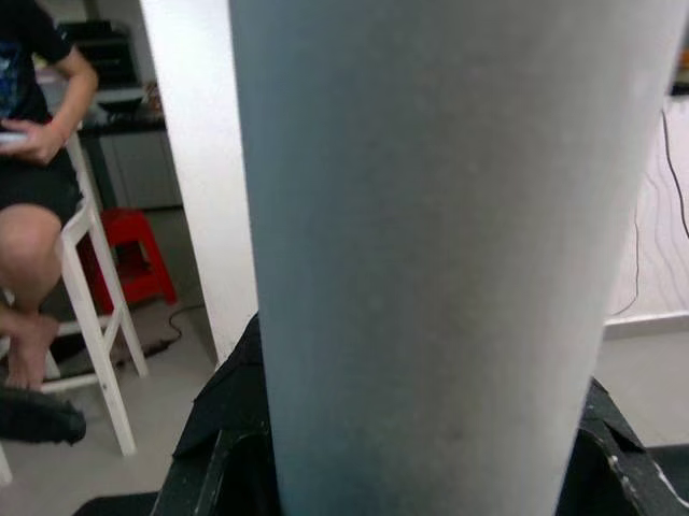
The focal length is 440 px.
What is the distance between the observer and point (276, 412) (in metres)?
0.058

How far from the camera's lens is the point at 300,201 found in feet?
0.164

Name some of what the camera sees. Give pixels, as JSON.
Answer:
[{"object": "seated person", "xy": [32, 161]}, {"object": "white stool", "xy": [92, 312]}]

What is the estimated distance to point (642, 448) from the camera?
60 mm

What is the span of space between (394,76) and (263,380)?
0.160 feet

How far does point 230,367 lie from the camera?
0.073 meters

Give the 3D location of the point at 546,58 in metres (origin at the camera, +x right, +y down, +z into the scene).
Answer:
(0.019, -0.020, 0.042)

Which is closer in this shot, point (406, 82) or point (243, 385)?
point (406, 82)

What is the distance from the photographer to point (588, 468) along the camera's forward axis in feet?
0.202

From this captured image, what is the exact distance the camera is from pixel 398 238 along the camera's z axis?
0.158ft

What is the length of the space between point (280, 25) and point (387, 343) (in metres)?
0.037

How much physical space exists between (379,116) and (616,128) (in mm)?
25

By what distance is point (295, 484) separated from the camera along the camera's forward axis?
0.060 m

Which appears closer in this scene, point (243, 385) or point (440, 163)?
point (440, 163)

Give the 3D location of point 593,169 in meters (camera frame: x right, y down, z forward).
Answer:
(0.026, -0.010, 0.047)

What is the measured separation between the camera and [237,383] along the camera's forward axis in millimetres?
68
